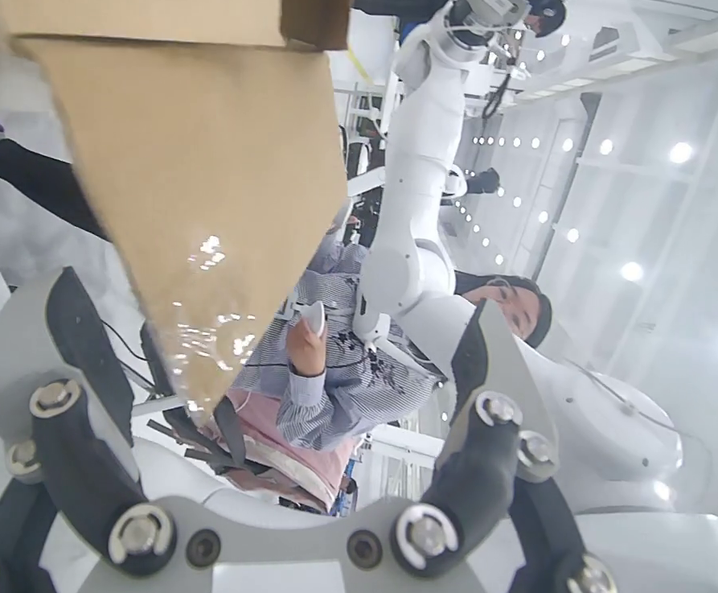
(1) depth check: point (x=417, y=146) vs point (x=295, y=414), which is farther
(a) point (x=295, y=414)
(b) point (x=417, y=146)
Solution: a
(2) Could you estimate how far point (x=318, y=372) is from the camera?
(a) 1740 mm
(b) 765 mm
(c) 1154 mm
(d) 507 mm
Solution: b
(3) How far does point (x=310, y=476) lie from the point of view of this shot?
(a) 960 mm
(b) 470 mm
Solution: a
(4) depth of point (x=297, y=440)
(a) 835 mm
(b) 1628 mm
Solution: a
